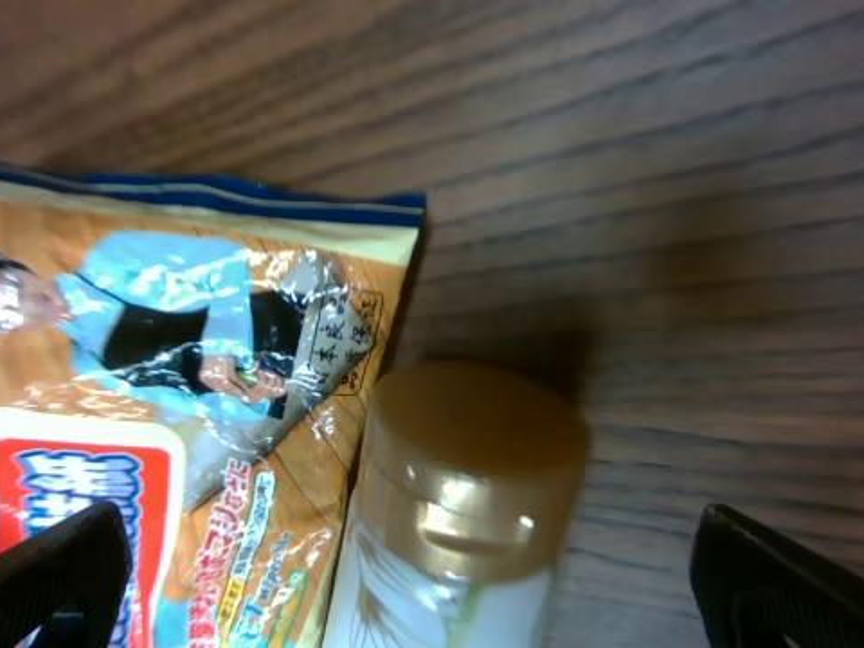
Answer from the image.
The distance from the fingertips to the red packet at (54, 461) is 9.6 cm.
